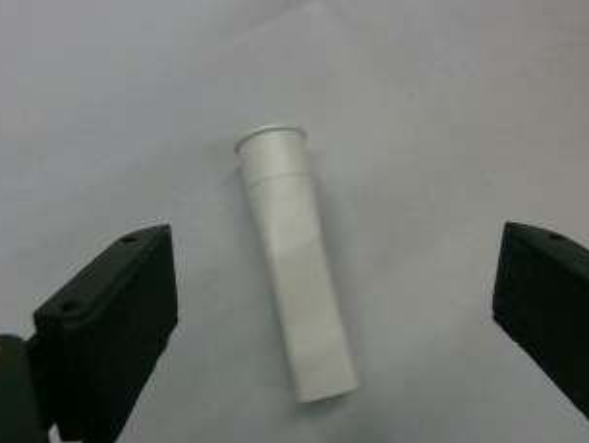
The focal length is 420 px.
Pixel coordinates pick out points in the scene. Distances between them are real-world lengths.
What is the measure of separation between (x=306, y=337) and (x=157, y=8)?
0.153 metres

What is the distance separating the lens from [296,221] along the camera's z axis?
140 mm

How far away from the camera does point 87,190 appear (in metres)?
0.160

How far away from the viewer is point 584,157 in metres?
0.176

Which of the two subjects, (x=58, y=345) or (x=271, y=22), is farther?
(x=271, y=22)

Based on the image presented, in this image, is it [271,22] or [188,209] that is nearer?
[188,209]

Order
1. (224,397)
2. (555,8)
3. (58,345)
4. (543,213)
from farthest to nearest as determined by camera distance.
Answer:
(555,8)
(543,213)
(224,397)
(58,345)

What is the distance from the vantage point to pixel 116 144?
16.6 cm

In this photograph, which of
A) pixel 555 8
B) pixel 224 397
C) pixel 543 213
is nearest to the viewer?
pixel 224 397

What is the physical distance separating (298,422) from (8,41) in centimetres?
19.0

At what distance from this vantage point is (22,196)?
0.158 m

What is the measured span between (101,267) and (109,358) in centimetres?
1.7

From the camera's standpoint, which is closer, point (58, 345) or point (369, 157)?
point (58, 345)

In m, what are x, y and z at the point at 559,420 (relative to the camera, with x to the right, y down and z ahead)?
(0.095, 0.071, 0.148)

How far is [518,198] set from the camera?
16.9 centimetres

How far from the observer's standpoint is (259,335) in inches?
5.92

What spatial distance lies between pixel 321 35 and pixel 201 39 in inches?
2.06

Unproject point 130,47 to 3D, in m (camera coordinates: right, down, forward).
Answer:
(-0.069, -0.074, 0.177)

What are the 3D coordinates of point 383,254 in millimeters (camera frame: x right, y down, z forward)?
(34, 13, 160)

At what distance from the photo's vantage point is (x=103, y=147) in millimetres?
165

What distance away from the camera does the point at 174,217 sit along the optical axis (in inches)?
6.29

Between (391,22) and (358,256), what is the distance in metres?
0.110
